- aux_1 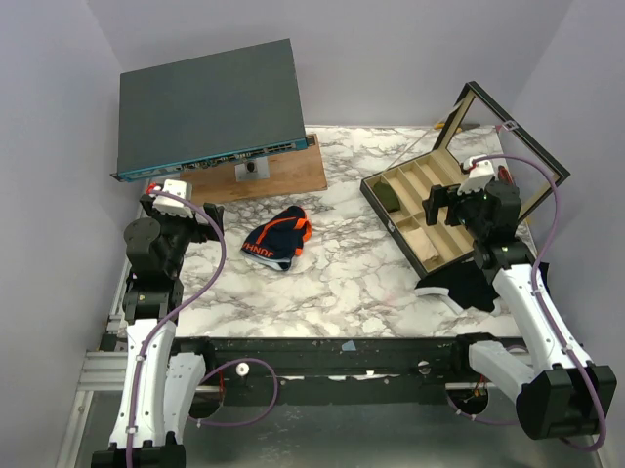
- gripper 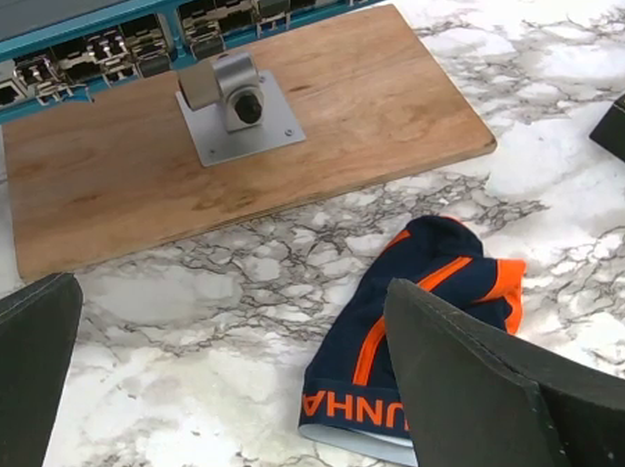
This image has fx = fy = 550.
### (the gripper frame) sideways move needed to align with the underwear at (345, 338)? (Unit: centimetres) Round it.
Maybe 8 cm right.

